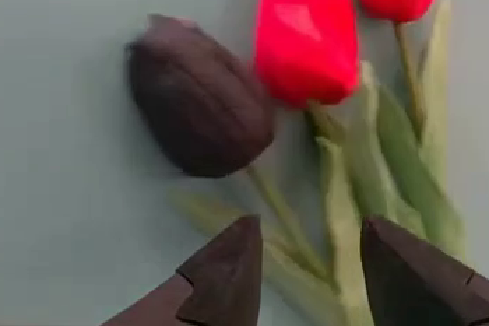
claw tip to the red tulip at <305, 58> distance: 55 mm
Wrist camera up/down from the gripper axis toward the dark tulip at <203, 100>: up
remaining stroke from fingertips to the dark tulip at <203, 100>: 17 mm
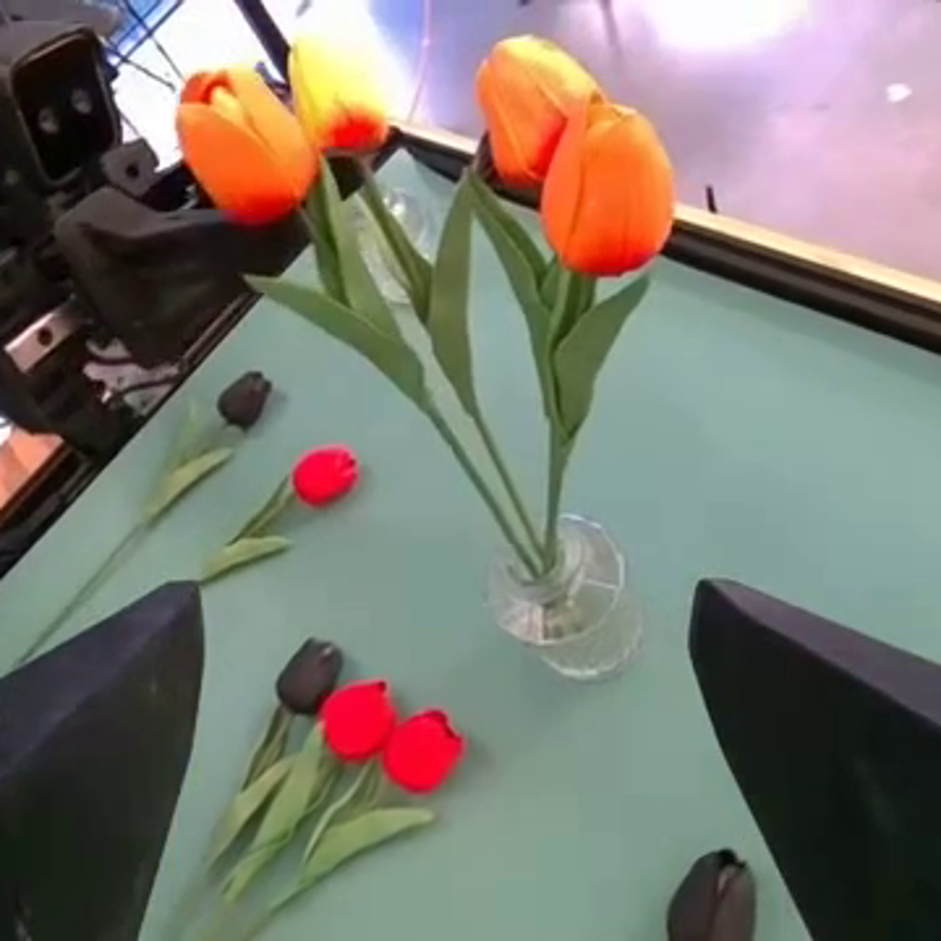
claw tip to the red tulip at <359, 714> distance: 397 mm
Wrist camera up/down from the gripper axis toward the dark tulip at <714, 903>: down
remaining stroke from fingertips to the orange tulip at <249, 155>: 184 mm
